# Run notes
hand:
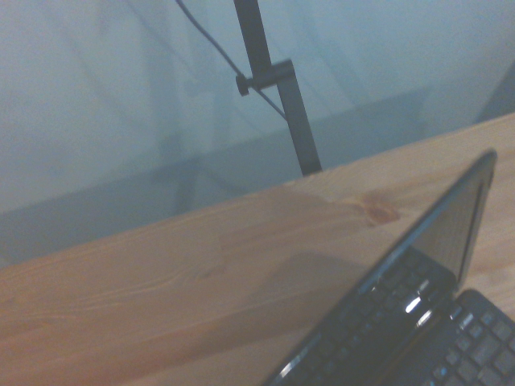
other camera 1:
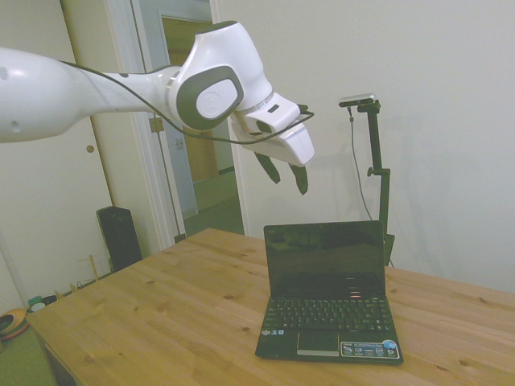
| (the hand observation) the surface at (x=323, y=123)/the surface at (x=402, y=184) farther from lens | the surface at (x=323, y=123) |
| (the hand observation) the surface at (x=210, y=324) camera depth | 0.501 m |
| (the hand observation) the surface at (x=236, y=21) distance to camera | 0.760 m |
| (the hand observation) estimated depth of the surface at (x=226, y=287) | 0.521 m |
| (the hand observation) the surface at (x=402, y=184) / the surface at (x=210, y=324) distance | 0.263 m |
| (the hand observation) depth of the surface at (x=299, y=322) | 0.489 m |
